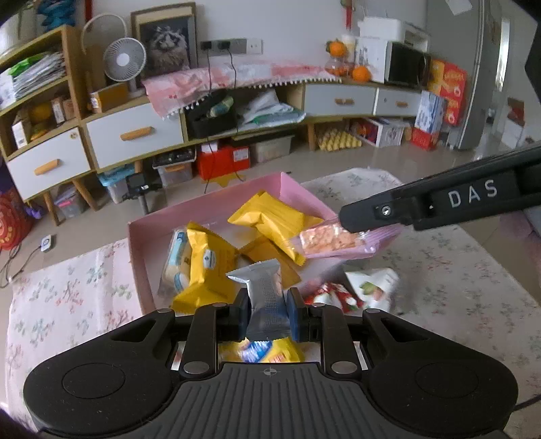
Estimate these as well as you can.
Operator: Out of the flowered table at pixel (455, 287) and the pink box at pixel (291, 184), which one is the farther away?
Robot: pink box
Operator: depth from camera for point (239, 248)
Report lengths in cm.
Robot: 33.4
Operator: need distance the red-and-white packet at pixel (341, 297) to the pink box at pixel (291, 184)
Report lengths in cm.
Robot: 19.9
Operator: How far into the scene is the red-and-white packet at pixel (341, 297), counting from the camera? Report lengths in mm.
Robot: 246
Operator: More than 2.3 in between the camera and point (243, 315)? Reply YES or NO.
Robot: YES.
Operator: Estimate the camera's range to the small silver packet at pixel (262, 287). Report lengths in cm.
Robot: 13.6
